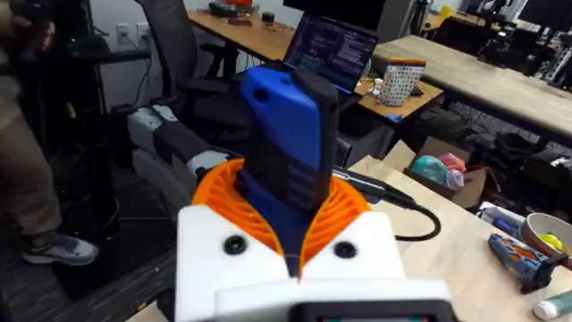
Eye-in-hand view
Does the bucket at pixel (x=545, y=227) sit beyond the 40 centimeters mark from the camera? Yes or no?
Yes
Which is nearer to the camera, would you say: pixel (x=518, y=190) or pixel (x=166, y=20)? Tell me briefly.
Should be pixel (x=166, y=20).
Camera-to-pixel (x=550, y=55) range? Tell me briefly.
Roughly 363 centimeters.
Which is at a greater distance from the camera, pixel (x=8, y=194) or pixel (x=530, y=95)? Tell me briefly.
Pixel (x=530, y=95), by depth.
Pixel (x=417, y=106) or pixel (x=417, y=56): which one is farther away from the camera? Tell me briefly.
Pixel (x=417, y=56).
